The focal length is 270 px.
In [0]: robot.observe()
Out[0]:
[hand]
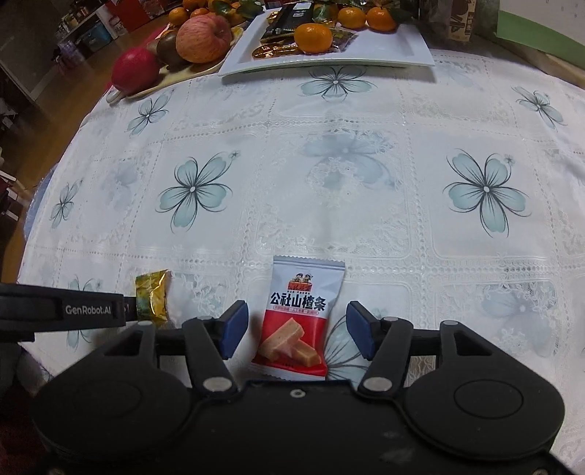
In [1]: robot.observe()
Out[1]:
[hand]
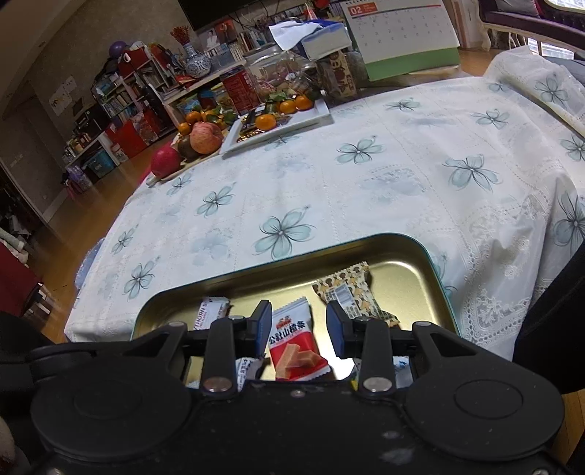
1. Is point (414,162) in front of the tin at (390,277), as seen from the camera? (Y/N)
N.
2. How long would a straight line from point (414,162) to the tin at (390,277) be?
18.4 cm.
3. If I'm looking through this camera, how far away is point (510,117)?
31.2 cm.
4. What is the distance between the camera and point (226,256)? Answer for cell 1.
34.1 cm.
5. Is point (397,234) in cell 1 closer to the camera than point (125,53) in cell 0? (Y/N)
Y.
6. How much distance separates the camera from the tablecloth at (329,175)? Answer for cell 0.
20.7 cm.
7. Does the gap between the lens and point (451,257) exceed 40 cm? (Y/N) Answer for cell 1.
N.
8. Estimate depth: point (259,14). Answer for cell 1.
204.9 cm.
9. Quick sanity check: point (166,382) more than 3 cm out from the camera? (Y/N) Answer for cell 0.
Y.
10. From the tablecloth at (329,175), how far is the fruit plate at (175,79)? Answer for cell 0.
30.6 cm.
